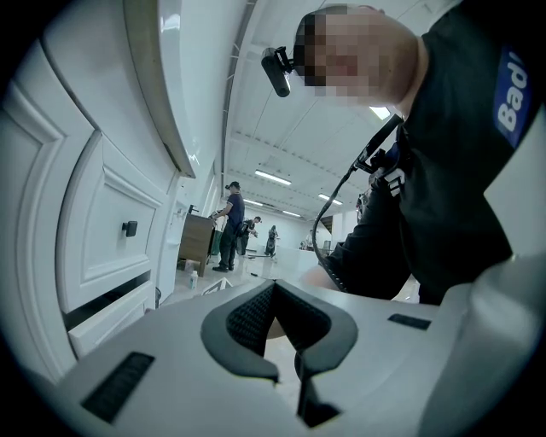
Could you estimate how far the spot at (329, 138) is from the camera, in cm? 254.4 centimeters
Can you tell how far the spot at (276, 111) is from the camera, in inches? 82.9 inches
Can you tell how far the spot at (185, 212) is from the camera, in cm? 91.0 centimeters
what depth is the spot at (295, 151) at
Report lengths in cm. 317.8 centimeters
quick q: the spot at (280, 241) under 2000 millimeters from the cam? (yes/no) No
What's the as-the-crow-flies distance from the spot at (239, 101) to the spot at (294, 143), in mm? 1598 millimeters
